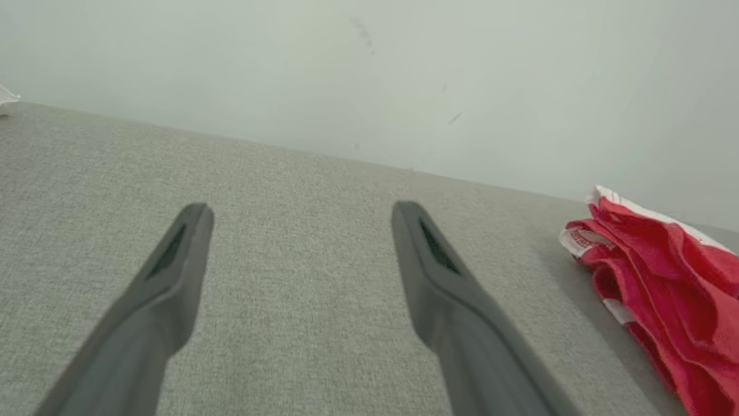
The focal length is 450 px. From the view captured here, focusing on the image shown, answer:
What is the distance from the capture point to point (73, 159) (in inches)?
10.26

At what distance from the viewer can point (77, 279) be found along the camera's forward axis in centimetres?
19.0

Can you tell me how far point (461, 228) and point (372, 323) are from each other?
0.13m

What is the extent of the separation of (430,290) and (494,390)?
0.065 feet

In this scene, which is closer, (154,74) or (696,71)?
(154,74)

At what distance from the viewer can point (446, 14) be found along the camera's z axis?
52.8 centimetres

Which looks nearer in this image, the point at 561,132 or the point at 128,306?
the point at 128,306

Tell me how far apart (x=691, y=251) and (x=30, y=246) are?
1.175 ft

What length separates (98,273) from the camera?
0.643ft

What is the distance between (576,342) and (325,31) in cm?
39.2

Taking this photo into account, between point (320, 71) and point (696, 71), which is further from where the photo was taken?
point (696, 71)

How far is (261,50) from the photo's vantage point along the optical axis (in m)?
0.50

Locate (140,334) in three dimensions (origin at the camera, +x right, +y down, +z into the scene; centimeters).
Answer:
(-3.5, 2.0, 6.8)

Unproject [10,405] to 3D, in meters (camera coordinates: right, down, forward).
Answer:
(-0.122, 0.069, 0.143)

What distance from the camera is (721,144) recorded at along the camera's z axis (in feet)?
2.44

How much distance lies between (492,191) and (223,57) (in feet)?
1.06

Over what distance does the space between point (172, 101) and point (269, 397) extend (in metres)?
0.43

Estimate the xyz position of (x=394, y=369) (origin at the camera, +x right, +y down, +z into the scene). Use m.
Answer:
(0.010, 0.070, 0.213)

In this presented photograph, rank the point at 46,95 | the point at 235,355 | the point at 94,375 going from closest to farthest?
the point at 94,375 → the point at 235,355 → the point at 46,95

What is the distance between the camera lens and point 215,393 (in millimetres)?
174

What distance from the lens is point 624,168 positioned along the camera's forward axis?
73.2 cm

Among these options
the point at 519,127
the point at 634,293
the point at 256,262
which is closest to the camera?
the point at 256,262

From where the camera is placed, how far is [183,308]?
80mm
